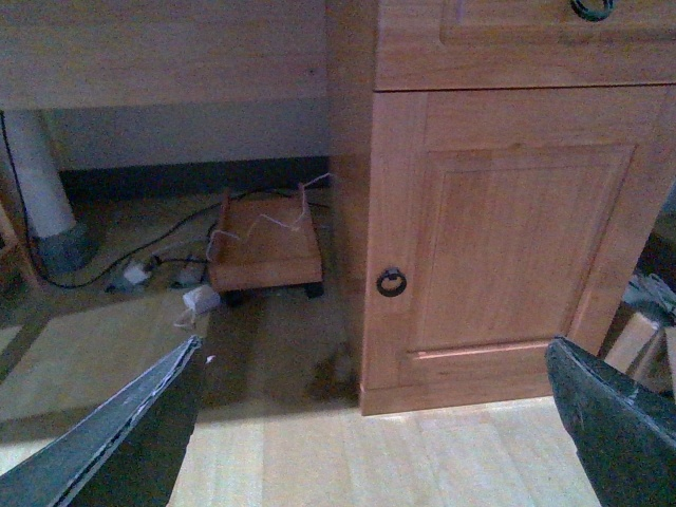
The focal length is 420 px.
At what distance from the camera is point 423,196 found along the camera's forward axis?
500 millimetres

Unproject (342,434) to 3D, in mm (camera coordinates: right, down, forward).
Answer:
(8, 309, 736)

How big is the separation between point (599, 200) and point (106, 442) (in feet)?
2.019

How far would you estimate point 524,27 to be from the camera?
41.4 cm

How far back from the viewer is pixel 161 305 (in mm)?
1196

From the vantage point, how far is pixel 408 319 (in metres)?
0.608

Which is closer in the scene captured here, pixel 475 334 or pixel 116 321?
pixel 475 334

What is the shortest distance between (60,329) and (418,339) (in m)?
0.974

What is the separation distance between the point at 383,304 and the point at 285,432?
32.7 cm

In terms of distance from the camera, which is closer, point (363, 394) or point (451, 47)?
point (451, 47)

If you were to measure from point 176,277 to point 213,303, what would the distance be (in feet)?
0.879

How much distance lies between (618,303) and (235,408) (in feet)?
2.255

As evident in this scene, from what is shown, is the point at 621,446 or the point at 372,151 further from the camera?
the point at 372,151

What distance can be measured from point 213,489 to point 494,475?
44.8 centimetres

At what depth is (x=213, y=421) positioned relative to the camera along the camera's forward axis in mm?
774

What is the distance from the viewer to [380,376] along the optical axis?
646mm

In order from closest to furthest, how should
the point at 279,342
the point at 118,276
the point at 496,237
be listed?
the point at 496,237
the point at 279,342
the point at 118,276

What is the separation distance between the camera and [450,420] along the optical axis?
0.767 m

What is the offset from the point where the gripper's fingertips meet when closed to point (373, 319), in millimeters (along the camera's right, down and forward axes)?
(42, 64, 498)

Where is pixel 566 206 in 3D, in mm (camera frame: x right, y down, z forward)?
(295, -67, 540)

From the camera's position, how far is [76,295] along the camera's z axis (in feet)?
4.008

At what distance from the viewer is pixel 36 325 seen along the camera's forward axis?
3.628ft

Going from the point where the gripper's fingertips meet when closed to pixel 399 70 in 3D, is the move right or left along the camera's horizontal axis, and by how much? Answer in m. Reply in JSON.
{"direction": "right", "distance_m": 0.053}

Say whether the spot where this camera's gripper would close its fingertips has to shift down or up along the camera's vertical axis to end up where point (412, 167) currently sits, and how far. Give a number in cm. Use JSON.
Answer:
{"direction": "up", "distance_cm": 12.6}

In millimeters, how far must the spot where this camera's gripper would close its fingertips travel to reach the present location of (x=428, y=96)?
393

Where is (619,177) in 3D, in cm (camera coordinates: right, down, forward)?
(35.6, -10.2, 52.8)

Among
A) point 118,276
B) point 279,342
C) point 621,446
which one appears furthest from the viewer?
point 118,276
